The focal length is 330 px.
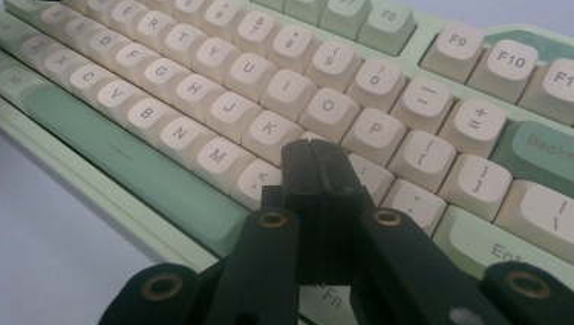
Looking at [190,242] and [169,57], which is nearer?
[190,242]

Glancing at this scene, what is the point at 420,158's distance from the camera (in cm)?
11.1

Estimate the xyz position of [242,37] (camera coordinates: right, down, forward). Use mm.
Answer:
(-19, -53, 142)

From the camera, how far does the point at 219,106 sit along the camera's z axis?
0.13 m

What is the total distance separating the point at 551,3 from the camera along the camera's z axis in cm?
18.2

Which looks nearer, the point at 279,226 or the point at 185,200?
the point at 279,226

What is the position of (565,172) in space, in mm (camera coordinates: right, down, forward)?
(85, 3, 101)

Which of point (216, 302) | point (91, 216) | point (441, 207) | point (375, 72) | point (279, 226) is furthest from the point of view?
point (91, 216)

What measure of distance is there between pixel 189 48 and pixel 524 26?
13.8cm

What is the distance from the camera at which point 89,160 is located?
5.34 inches

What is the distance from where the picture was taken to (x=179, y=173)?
121 millimetres

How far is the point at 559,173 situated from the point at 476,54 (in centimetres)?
5.0

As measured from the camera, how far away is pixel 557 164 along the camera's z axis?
0.10 m

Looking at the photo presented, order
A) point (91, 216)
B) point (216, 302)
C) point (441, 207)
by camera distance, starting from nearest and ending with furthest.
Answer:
point (216, 302) < point (441, 207) < point (91, 216)

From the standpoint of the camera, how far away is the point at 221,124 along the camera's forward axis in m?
0.13

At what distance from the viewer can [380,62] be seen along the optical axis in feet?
0.41

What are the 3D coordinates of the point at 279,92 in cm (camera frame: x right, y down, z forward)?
(-0.3, -2.7, 12.9)

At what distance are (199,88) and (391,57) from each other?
0.08 metres

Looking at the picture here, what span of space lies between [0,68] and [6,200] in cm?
6.1

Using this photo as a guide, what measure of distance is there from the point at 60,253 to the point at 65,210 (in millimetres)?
20

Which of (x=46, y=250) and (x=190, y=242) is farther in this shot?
(x=46, y=250)

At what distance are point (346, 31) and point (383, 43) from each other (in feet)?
0.06

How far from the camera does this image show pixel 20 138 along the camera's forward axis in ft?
0.48
